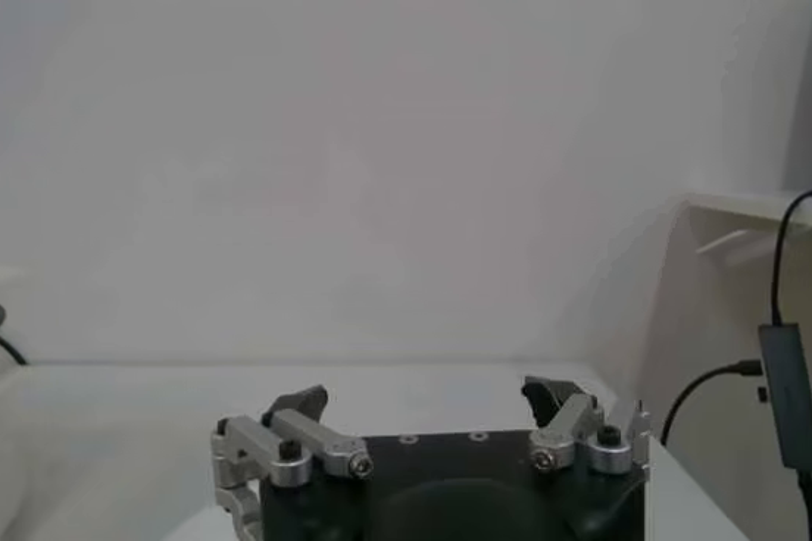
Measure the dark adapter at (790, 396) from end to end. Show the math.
Actual size ≈ 12.2 cm
Opposite edges: (777, 325), (804, 471)
Size in pixels = √((804 − 777)² + (471 − 325)²) = 148 px
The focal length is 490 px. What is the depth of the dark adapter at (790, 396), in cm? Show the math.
Distance from the camera = focal length × actual size / size in pixels = 490 × 12.2 / 148 = 40.4 cm
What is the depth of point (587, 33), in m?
0.53
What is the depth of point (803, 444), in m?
0.40
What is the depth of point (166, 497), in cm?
37.7
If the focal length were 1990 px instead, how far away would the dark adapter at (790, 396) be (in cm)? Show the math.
Distance from the camera = focal length × actual size / size in pixels = 1990 × 12.2 / 148 = 164.0 cm
